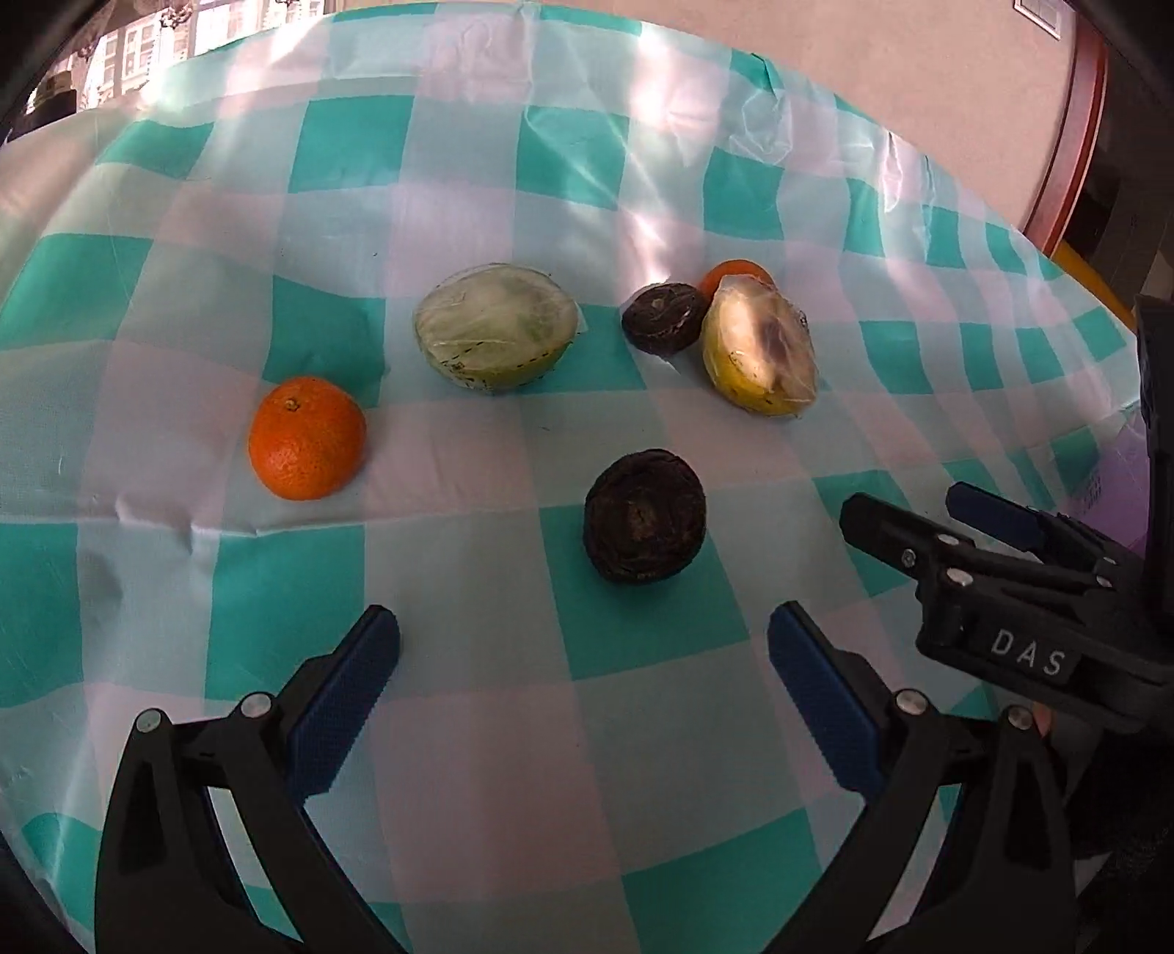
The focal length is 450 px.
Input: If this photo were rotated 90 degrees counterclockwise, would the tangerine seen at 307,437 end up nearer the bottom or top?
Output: Bottom.
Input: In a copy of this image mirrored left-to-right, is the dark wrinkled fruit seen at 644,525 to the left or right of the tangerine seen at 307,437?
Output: Left.
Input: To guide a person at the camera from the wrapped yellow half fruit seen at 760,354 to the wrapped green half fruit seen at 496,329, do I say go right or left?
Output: Left.
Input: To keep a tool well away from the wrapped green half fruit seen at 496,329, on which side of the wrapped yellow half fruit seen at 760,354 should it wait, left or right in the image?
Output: Right.
